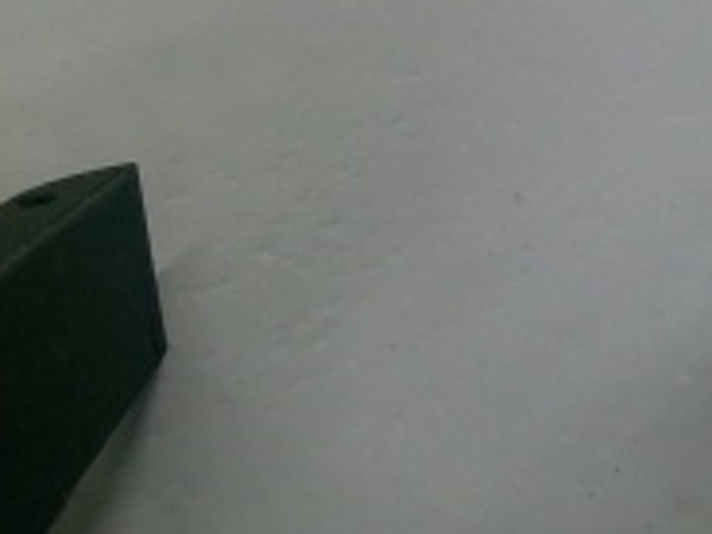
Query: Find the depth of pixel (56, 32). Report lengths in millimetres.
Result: approximately 121 mm
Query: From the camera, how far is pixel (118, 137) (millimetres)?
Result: approximately 113 mm
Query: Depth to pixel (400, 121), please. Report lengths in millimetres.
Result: approximately 109 mm
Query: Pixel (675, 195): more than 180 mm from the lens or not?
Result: no
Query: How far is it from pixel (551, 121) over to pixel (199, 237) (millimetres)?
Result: approximately 46 mm
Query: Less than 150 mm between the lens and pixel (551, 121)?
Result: yes
